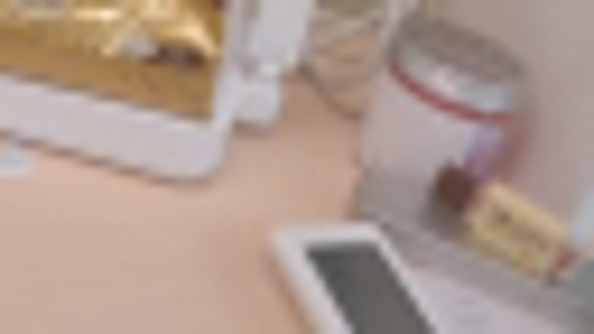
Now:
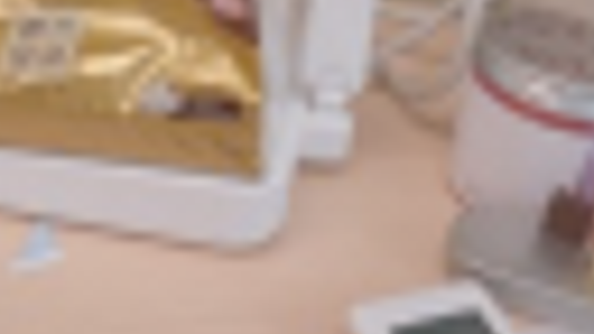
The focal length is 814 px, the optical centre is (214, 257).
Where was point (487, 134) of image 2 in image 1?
[392, 117]
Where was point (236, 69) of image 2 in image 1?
[204, 30]
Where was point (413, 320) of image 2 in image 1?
[322, 242]
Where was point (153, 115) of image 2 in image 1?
[130, 60]
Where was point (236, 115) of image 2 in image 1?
[198, 67]
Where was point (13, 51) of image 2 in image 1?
out of view
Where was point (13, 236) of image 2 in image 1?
out of view
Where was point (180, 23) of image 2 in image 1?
out of view
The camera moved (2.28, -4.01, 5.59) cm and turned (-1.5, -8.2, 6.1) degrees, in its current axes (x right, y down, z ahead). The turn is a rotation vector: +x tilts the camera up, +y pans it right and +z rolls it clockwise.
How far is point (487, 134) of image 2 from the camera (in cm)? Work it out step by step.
Match in image 1: (392, 117)
Lens distortion: too large to triangulate
Estimated depth ≈ 29.0 cm
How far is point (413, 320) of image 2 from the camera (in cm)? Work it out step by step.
Match in image 1: (322, 242)
Lens distortion: small
Without the rotation = (322, 242) rotated by (1.5, 8.2, -6.1) degrees = (440, 202)
Parallax in y = 202 − 320 = -118 px
Pixels from centre = 202 − 257 = -55 px
Depth = (focal length × move down − pixels from centre × move ahead) / parallax = (814 × (-4.01) − (-55) × 5.59) / (-118) = (-3264.14 − (-307.45)) / (-118) = -2956.69 / (-118) = 25.1 cm
